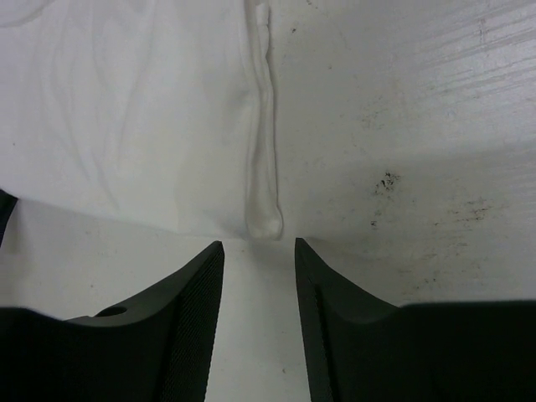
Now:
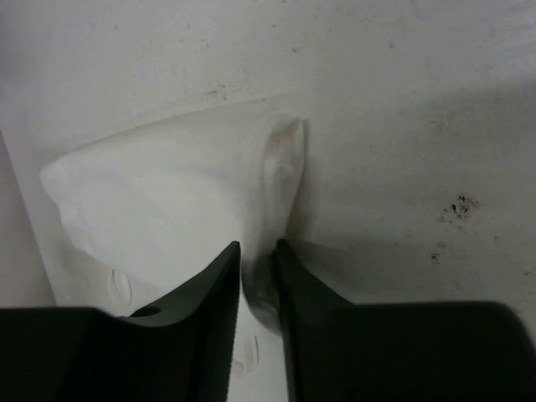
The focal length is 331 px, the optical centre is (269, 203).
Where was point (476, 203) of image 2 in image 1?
[398, 177]
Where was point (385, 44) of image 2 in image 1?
[325, 66]
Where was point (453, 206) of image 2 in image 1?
[382, 181]
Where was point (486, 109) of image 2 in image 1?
[397, 108]
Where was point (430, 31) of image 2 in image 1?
[356, 57]
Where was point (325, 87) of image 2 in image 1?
[282, 100]
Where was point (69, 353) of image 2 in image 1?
on the gripper
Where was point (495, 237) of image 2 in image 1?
[413, 200]
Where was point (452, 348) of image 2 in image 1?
on the gripper
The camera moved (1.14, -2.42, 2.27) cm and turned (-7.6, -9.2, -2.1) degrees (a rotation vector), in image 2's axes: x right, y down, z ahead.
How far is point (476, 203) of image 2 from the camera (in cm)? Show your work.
Match in image 1: (398, 177)
Lens distortion: small
Corrected for the turn = (398, 177) rotated by (7.6, 9.2, 2.1) degrees = (469, 134)
Shift in y = 134 − 203 = -69 px
Pixels from centre = 134 − 203 = -69 px
Depth = (focal length × move down − pixels from centre × move ahead) ÷ shift = (331 × (-2.42) − (-69) × 2.27) ÷ (-69) = (-801.02 − (-156.63)) ÷ (-69) = -644.39 ÷ (-69) = 9.3 cm
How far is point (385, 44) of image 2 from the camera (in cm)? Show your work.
Match in image 1: (325, 66)
Lens distortion: small
Corrected for the turn = (325, 66) rotated by (7.6, 9.2, 2.1) degrees = (394, 7)
Shift in y = 7 − 44 = -37 px
Pixels from centre = 7 − 203 = -196 px
Depth = (focal length × move down − pixels from centre × move ahead) ÷ shift = (331 × (-2.42) − (-196) × 2.27) ÷ (-37) = (-801.02 − (-444.92)) ÷ (-37) = -356.1 ÷ (-37) = 9.6 cm
